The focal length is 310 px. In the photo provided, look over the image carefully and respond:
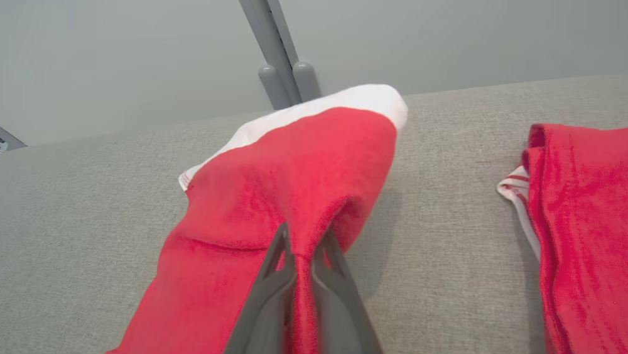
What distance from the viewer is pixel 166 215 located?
0.254 metres

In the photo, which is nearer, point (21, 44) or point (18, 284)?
point (18, 284)

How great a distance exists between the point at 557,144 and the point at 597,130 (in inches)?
1.46

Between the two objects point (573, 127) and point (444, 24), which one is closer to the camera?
point (573, 127)

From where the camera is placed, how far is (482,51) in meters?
0.527

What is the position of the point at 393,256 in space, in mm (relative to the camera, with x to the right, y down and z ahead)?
(46, 48, 185)

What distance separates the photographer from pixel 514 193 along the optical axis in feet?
0.613

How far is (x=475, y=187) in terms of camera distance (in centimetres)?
20.3

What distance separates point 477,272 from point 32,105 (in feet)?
3.717

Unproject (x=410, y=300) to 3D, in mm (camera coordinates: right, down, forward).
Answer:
(52, 67, 167)

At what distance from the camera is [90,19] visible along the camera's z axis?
1.934 ft

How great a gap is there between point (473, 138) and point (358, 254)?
12.2 cm

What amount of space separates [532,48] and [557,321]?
0.520 m

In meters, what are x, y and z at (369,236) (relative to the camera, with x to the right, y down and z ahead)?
(0.034, 0.038, 0.197)

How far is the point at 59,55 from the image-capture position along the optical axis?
669 millimetres

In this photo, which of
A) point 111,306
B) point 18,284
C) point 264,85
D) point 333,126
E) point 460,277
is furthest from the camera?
point 264,85

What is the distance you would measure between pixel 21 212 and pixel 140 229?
201mm

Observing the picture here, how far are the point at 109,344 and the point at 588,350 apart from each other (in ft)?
0.832

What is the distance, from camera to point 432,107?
0.272 m

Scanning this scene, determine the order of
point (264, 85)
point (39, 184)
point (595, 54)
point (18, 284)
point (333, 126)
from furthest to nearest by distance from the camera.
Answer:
point (264, 85) > point (595, 54) > point (39, 184) > point (18, 284) > point (333, 126)

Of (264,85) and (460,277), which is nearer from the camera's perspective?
(460,277)

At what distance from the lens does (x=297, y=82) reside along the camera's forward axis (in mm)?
621

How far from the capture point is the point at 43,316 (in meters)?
0.218
